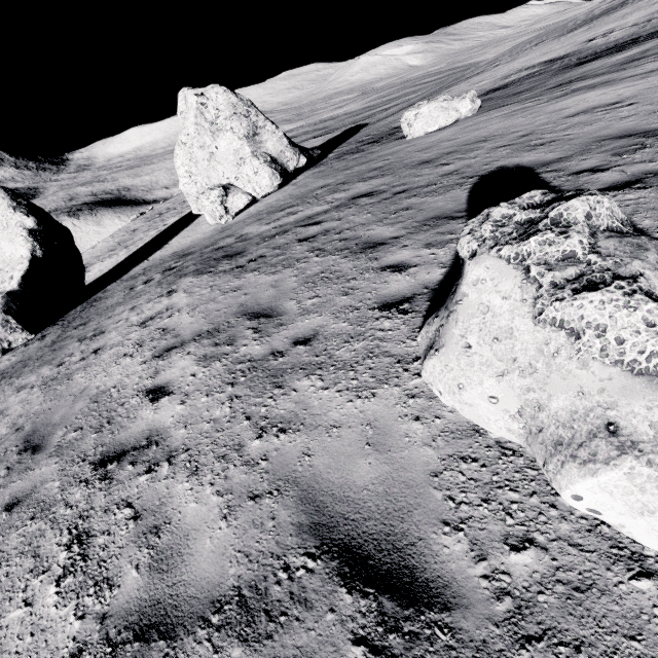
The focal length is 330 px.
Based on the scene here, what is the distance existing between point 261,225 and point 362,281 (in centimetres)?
750

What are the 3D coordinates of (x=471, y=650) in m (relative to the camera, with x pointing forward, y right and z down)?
(1.79, 0.78, 1.75)

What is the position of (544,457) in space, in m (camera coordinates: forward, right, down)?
(2.17, 1.42, 0.84)

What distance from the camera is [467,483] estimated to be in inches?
96.7

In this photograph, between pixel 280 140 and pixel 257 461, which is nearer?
pixel 257 461

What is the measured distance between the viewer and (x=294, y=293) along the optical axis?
19.0 feet

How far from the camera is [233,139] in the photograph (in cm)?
1620

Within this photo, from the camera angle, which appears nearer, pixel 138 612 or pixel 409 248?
pixel 138 612

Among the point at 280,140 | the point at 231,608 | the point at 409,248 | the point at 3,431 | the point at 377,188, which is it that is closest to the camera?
the point at 231,608

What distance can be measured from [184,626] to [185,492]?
1.07m

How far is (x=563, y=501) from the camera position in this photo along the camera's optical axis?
2188 millimetres

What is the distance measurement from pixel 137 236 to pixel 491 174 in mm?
33485

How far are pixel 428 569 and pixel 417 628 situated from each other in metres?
0.31

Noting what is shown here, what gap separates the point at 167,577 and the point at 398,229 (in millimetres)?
6196

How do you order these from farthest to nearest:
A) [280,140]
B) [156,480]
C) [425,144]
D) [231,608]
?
[280,140] → [425,144] → [156,480] → [231,608]

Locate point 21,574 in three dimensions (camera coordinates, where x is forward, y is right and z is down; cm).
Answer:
(316, -296, 236)

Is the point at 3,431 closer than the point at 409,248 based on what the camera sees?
No

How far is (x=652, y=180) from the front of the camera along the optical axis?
4957 millimetres

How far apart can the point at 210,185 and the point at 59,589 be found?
17270mm

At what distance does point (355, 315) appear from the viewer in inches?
183

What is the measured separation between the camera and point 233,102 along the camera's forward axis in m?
16.3

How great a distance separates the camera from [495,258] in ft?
9.23

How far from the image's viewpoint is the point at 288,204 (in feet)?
42.5
